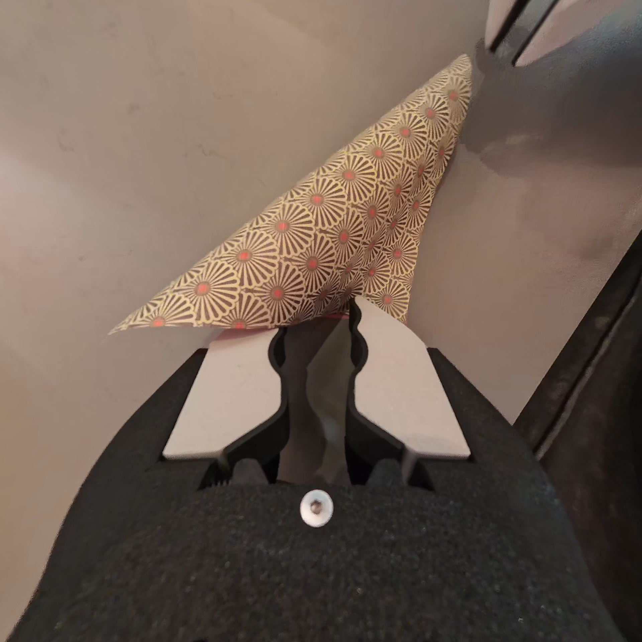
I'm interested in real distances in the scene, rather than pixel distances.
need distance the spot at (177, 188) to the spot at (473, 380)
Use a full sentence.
Between the spot at (177, 188) and the spot at (473, 380), the distance is 20 cm.
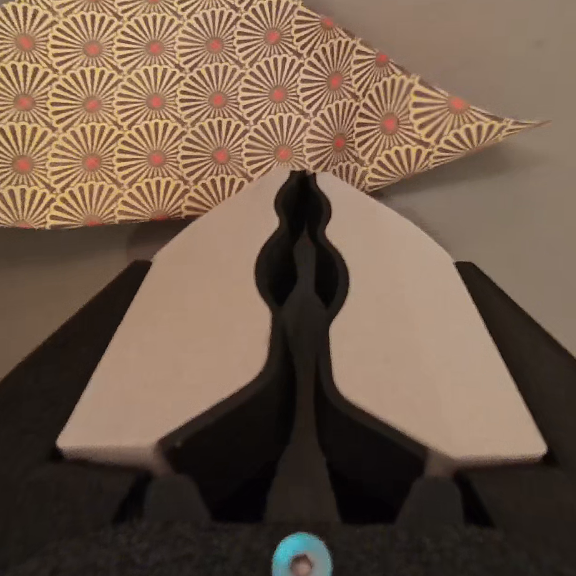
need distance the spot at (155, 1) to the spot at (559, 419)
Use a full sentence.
Between the spot at (155, 1) and the spot at (559, 419), the distance is 15 cm.
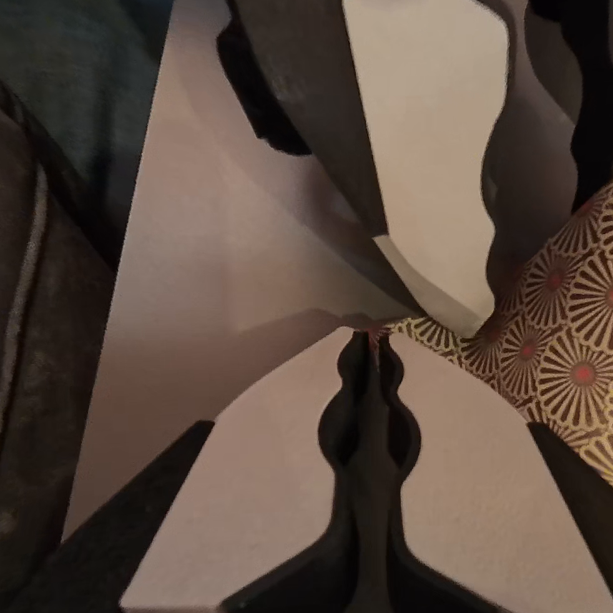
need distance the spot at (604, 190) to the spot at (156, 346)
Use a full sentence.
Between the spot at (604, 190) and the spot at (156, 346), the distance is 12 cm.
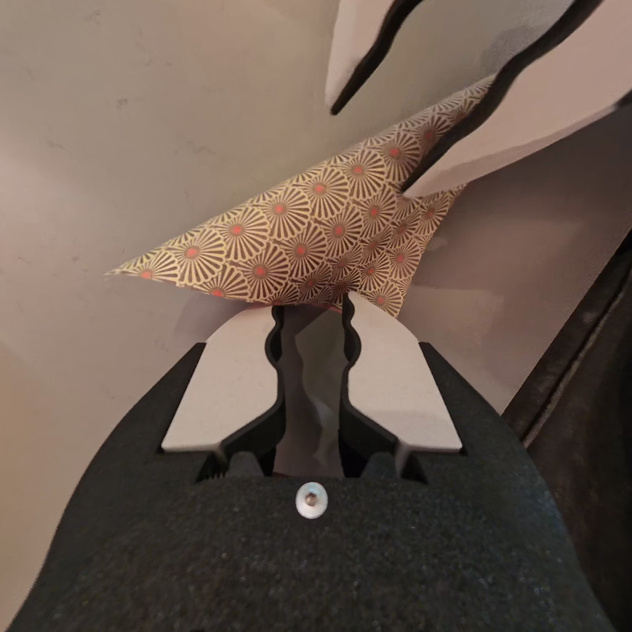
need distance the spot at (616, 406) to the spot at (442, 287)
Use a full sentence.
Between the spot at (616, 406) and the spot at (442, 287), the distance is 15 cm.
